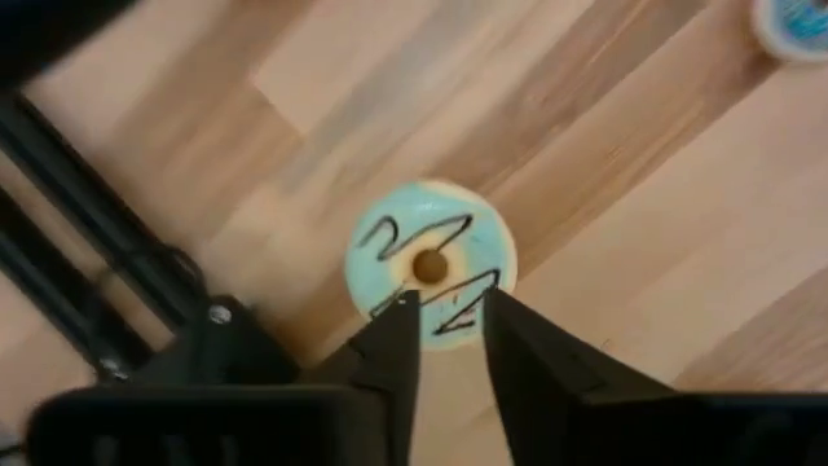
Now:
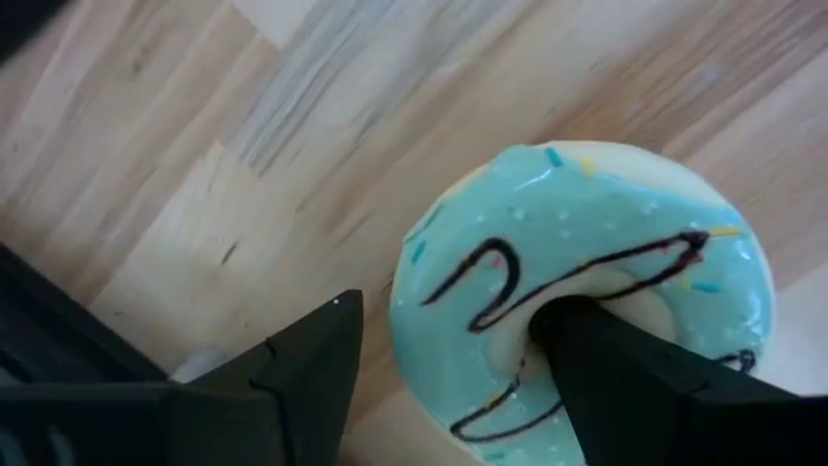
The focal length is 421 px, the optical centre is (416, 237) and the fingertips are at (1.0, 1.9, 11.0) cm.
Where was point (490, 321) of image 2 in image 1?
[386, 255]
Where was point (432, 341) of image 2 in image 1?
[361, 264]
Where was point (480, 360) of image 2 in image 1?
[383, 276]
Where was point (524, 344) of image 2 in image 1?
[409, 272]
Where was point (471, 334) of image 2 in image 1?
[378, 262]
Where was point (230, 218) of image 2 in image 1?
[272, 219]
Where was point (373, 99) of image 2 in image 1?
[346, 160]
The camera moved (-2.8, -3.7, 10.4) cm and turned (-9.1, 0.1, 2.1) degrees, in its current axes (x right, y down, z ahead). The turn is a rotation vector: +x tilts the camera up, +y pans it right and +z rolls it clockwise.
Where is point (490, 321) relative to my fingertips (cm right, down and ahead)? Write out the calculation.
Same point in image 1: (386, 255)
Lens distortion: small
Without the rotation = (386, 255) rotated by (9.1, -0.1, -2.1) degrees = (385, 189)
Disparity in y = 189 - 321 = -132 px
Pixels from centre = 189 - 237 = -48 px
Depth = (focal length * move down - pixels from centre * move ahead) / disparity = (421 * (-3.7) - (-48) * 10.4) / (-132) = (-1557.7 - (-499.2)) / (-132) = -1058.5 / (-132) = 8.0 cm
Right of the camera = (x - centre x) * depth / focal length = (490 - 416) * 8.0 / 421 = 1.4 cm
Down from the camera = (y - centre y) * depth / focal length = (321 - 237) * 8.0 / 421 = 1.6 cm
Offset = (right, down, depth) - fingertips = (1.4, 1.6, 8.0) - (1.0, 1.9, 11.0) = (0.4, -0.3, -3.0) cm
Between the fingers? maybe
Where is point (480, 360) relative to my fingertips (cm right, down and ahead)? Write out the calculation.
Same point in image 1: (383, 276)
Lens distortion: small
Without the rotation = (383, 276) rotated by (9.1, -0.1, -2.1) degrees = (383, 210)
Disparity in y = 210 - 360 = -150 px
Pixels from centre = 210 - 237 = -27 px
Depth = (focal length * move down - pixels from centre * move ahead) / disparity = (421 * (-3.7) - (-27) * 10.4) / (-150) = (-1557.7 - (-280.8)) / (-150) = -1276.9 / (-150) = 8.5 cm
Right of the camera = (x - centre x) * depth / focal length = (480 - 416) * 8.5 / 421 = 1.3 cm
Down from the camera = (y - centre y) * depth / focal length = (360 - 237) * 8.5 / 421 = 2.5 cm
Offset = (right, down, depth) - fingertips = (1.3, 2.5, 8.5) - (1.0, 1.9, 11.0) = (0.3, 0.6, -2.5) cm
Between the fingers? yes
